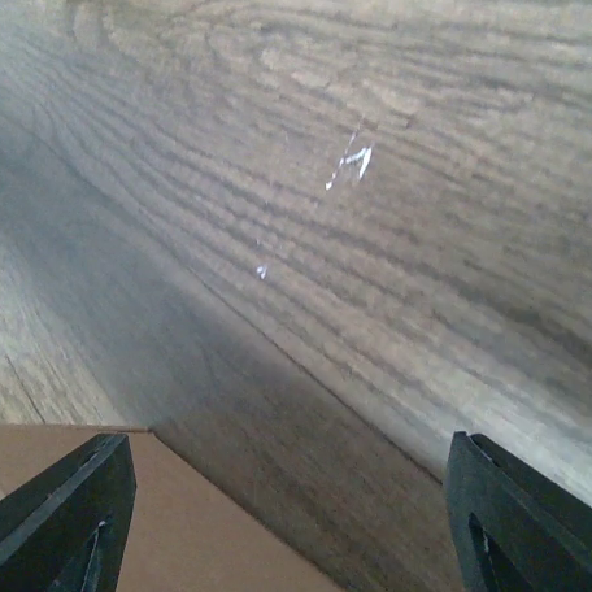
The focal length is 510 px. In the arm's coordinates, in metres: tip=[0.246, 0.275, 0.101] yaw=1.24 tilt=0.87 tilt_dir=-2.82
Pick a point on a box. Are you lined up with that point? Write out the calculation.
Box: at (194, 543)
Where the gripper would land if lowered vertically: (449, 432)
Gap right in the image ≈ -0.075 m
Gap up in the image ≈ -0.037 m
Image right, in the arm's axes = (cos(yaw), sin(yaw)) = (cos(1.24), sin(1.24)) = (0.325, 0.946)
Image up, in the arm's axes = (-sin(yaw), cos(yaw)) = (-0.946, 0.325)
Move = gap right × image right + gap up × image up = -0.075 × (0.325, 0.946) + (-0.037) × (-0.946, 0.325) = (0.011, -0.083) m
Goal = tip + move = (0.246, 0.275) + (0.011, -0.083) = (0.257, 0.192) m
Distance to move = √(0.011² + (-0.083)²) = 0.084 m
Lined up (within 0.02 m)? 0.084 ≥ 0.02, so no
